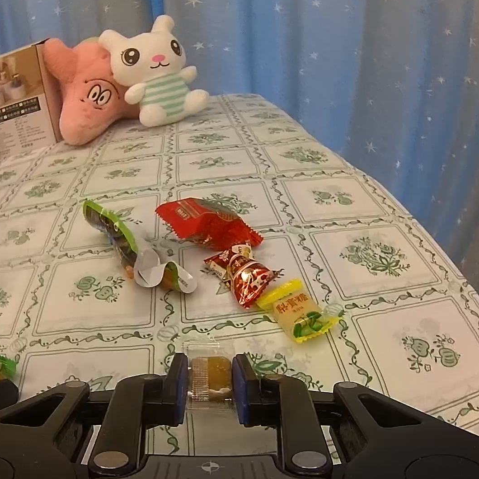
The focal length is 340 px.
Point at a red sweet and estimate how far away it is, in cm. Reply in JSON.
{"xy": [196, 220], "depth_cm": 21.7}
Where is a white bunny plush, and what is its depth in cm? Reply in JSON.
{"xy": [146, 63], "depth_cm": 40.9}
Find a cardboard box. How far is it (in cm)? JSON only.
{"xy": [18, 98], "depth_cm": 42.6}
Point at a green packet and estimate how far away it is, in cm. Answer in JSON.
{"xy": [141, 263], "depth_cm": 20.2}
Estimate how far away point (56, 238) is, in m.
0.28
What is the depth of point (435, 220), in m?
0.83
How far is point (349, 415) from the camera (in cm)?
7.3
